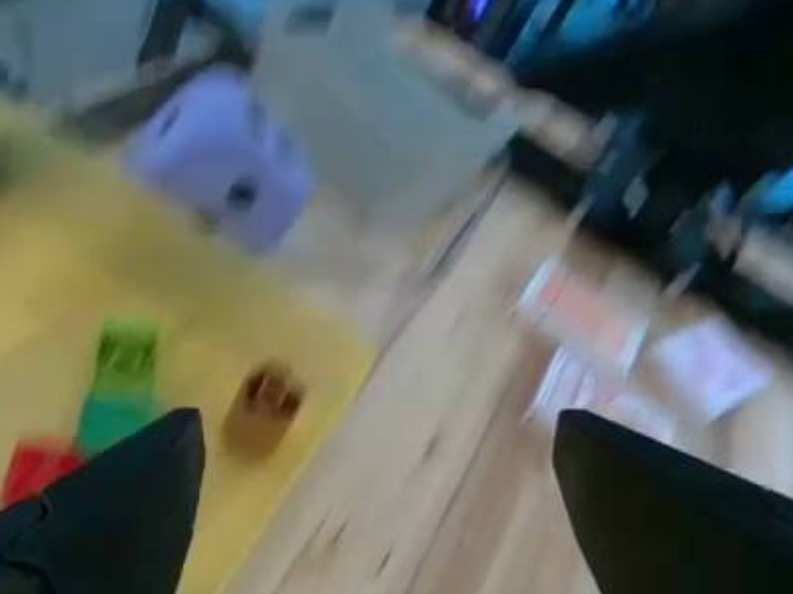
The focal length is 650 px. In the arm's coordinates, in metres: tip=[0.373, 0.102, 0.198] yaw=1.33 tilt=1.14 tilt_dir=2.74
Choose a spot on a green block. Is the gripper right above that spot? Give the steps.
Green block: at (124, 377)
Going straight down, the gripper lands: below the picture
Error right in the picture: about -0.057 m
Error up in the picture: about 0.136 m
Picture right, in the arm's axes = (cos(yaw), sin(yaw)) = (cos(1.33), sin(1.33)) = (0.238, 0.971)
Picture up, in the arm's axes = (-sin(yaw), cos(yaw)) = (-0.971, 0.238)
Move = error right * picture right + error up * picture up = -0.057 * (0.238, 0.971) + 0.136 * (-0.971, 0.238) = (-0.146, -0.023) m
Target = tip + move = (0.373, 0.102) + (-0.146, -0.023) = (0.227, 0.079) m
Distance to move = sqrt((-0.146)^2 + (-0.023)^2) = 0.148 m
Lined up (within 0.02 m)? 0.148 >= 0.02, so no
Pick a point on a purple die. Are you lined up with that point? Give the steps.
Purple die: at (214, 154)
Going straight down, the gripper lands: below the picture
Error right in the picture: about -0.039 m
Error up in the picture: about 0.230 m
Picture right, in the arm's axes = (cos(yaw), sin(yaw)) = (cos(1.33), sin(1.33)) = (0.238, 0.971)
Picture up, in the arm's axes = (-sin(yaw), cos(yaw)) = (-0.971, 0.238)
Move = error right * picture right + error up * picture up = -0.039 * (0.238, 0.971) + 0.230 * (-0.971, 0.238) = (-0.233, 0.017) m
Target = tip + move = (0.373, 0.102) + (-0.233, 0.017) = (0.140, 0.119) m
Distance to move = sqrt((-0.233)^2 + 0.017^2) = 0.234 m
Lined up (within 0.02 m)? 0.234 >= 0.02, so no
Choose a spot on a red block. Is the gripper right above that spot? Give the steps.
Red block: at (44, 459)
Going straight down, the gripper lands: below the picture
Error right in the picture: about -0.078 m
Error up in the picture: about 0.085 m
Picture right, in the arm's axes = (cos(yaw), sin(yaw)) = (cos(1.33), sin(1.33)) = (0.238, 0.971)
Picture up, in the arm's axes = (-sin(yaw), cos(yaw)) = (-0.971, 0.238)
Move = error right * picture right + error up * picture up = -0.078 * (0.238, 0.971) + 0.085 * (-0.971, 0.238) = (-0.101, -0.056) m
Target = tip + move = (0.373, 0.102) + (-0.101, -0.056) = (0.272, 0.046) m
Distance to move = sqrt((-0.101)^2 + (-0.056)^2) = 0.115 m
Lined up (within 0.02 m)? 0.115 >= 0.02, so no
